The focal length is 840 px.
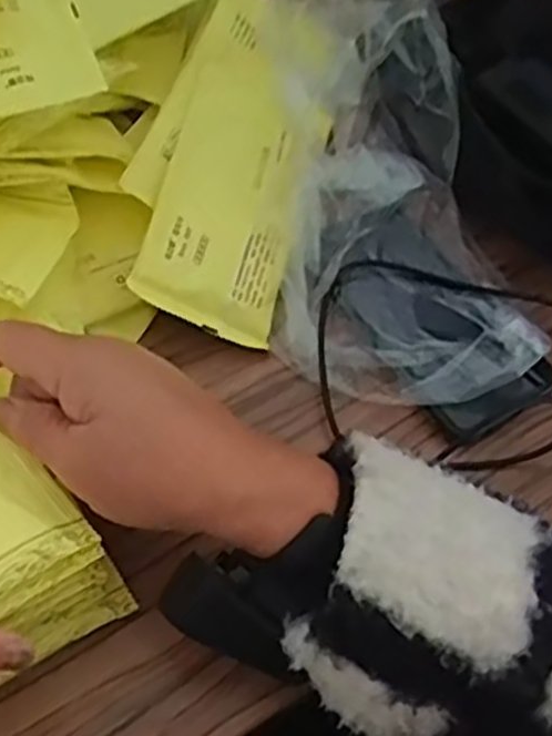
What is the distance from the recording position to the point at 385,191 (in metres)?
0.502

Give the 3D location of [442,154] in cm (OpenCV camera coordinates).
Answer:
(10.3, -13.1, 52.3)

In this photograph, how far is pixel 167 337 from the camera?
457 millimetres

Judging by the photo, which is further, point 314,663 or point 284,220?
point 284,220

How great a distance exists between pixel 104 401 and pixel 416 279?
0.778 feet

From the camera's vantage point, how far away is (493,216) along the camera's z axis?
510 mm

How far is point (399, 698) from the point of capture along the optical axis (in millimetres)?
311

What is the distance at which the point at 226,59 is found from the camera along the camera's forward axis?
1.633ft

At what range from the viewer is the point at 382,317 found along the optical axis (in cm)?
47.3

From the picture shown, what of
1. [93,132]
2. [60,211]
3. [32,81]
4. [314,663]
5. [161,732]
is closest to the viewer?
[314,663]

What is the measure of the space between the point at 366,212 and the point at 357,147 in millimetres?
38

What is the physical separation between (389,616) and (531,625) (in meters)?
0.059

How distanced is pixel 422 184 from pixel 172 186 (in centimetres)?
14.5

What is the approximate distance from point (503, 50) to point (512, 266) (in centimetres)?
16.8

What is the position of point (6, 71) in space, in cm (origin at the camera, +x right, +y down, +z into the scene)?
(-12.3, -13.5, 39.4)

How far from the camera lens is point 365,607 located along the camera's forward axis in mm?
301

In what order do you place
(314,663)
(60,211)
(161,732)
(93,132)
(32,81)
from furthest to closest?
(93,132)
(60,211)
(32,81)
(161,732)
(314,663)

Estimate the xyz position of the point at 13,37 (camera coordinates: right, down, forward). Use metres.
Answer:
(-0.121, -0.152, 0.400)

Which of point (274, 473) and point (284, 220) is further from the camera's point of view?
point (284, 220)

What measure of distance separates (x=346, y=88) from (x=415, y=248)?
0.111 metres

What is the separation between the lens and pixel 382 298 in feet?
1.582

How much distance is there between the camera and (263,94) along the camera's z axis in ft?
1.619

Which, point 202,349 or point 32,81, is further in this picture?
point 202,349
